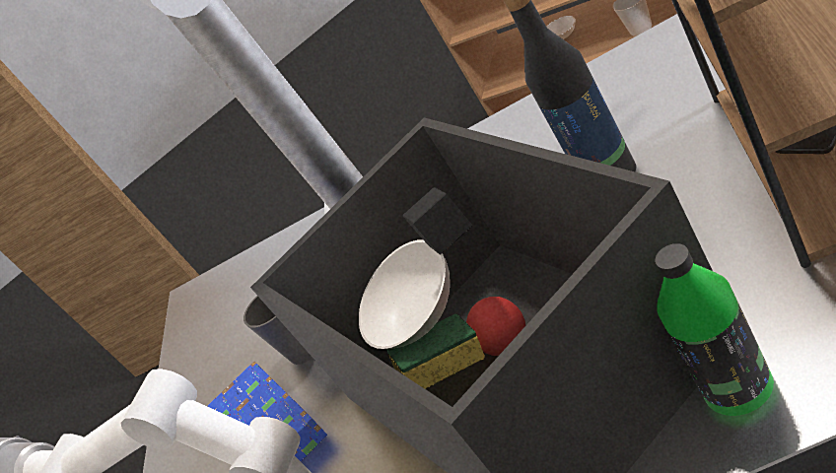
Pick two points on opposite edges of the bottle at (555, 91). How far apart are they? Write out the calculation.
Actual size ≈ 7.3 cm
Endpoints: (536, 101), (590, 75)
Size in pixels = √((590 − 536)² + (101 − 75)²) = 60 px
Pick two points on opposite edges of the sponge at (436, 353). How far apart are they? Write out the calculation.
Actual size ≈ 5.7 cm
Endpoints: (426, 333), (448, 376)
Size in pixels = √((448 − 426)² + (376 − 333)²) = 48 px
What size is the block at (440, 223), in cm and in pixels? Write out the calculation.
Actual size ≈ 6.1 cm
Endpoints: (420, 200), (455, 240)
Size in pixels = √((455 − 420)² + (240 − 200)²) = 53 px
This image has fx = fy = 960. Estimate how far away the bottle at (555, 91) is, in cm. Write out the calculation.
Depth = focal length × actual size / size in pixels = 960 × 7.3 / 60 = 116.8 cm
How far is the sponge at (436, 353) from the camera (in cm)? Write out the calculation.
Depth = focal length × actual size / size in pixels = 960 × 5.7 / 48 = 114.0 cm
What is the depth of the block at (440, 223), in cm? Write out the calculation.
Depth = focal length × actual size / size in pixels = 960 × 6.1 / 53 = 110.5 cm
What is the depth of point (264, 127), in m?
1.166
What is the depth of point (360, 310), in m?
1.157
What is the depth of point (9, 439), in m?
1.186
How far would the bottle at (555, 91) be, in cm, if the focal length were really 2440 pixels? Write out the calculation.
Depth = focal length × actual size / size in pixels = 2440 × 7.3 / 60 = 296.9 cm
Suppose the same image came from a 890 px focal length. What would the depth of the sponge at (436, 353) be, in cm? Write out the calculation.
Depth = focal length × actual size / size in pixels = 890 × 5.7 / 48 = 105.7 cm
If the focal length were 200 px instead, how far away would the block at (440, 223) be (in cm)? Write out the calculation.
Depth = focal length × actual size / size in pixels = 200 × 6.1 / 53 = 23.0 cm
